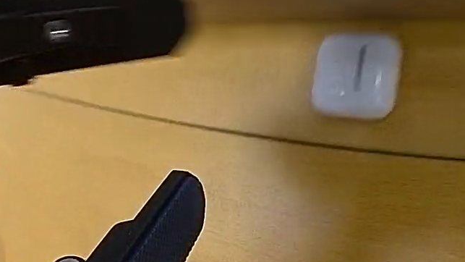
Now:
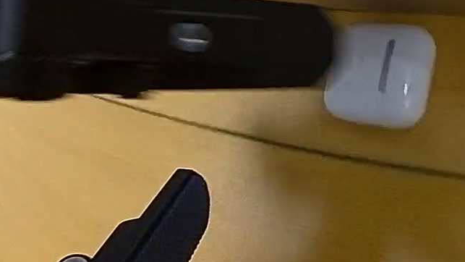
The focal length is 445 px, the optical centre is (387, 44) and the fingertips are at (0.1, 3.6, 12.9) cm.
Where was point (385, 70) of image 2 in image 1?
[359, 71]
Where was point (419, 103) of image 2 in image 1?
[389, 97]
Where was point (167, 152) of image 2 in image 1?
[173, 153]
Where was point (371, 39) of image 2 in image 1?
[346, 46]
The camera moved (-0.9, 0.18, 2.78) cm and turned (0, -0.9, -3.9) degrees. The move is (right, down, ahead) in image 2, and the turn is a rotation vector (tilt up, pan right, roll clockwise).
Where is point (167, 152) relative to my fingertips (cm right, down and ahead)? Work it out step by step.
In image 1: (173, 153)
Lens distortion: too large to triangulate
Depth ≈ 22.5 cm
Right of the camera ≈ -12.5 cm
Down from the camera ≈ 6.1 cm
Offset = (right, down, depth) - fingertips = (-12.5, 6.1, 22.5) - (0.1, 3.6, 12.9) = (-12.6, 2.5, 9.6) cm
Would closing now pinch that exact spot? no
